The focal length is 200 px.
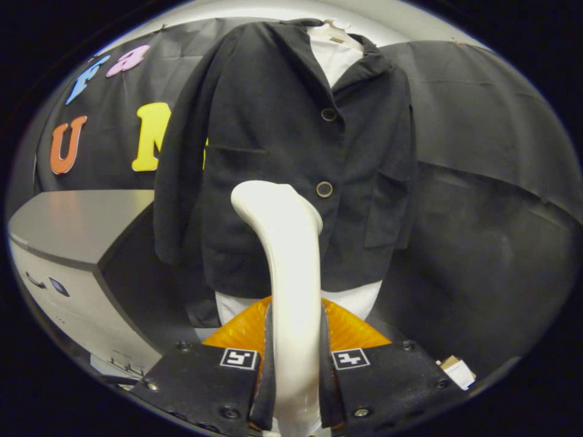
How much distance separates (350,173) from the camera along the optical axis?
0.256 m

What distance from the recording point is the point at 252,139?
0.715ft

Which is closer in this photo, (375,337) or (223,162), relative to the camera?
(375,337)

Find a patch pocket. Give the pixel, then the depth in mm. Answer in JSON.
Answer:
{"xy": [385, 209], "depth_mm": 290}

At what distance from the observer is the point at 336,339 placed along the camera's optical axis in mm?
80

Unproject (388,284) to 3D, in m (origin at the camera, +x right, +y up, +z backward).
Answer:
(0.372, -0.290, -0.644)

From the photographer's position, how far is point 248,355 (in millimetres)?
60

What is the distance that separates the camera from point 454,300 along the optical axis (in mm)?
375

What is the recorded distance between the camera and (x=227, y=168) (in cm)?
22.2

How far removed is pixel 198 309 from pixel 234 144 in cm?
83.3

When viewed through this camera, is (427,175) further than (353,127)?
Yes

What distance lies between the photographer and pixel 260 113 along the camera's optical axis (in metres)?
0.205

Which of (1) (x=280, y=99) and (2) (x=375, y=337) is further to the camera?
(1) (x=280, y=99)

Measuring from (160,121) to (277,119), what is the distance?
1.925ft

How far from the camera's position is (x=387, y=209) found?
0.955 ft

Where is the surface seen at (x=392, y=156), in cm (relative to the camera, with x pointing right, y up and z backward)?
(16.4, 11.9, -27.6)

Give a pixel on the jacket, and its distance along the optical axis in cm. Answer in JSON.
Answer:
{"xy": [295, 139], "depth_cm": 22.6}

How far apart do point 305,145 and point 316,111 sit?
5.9 centimetres

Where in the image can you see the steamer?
(288, 266)

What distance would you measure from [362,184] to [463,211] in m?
0.373
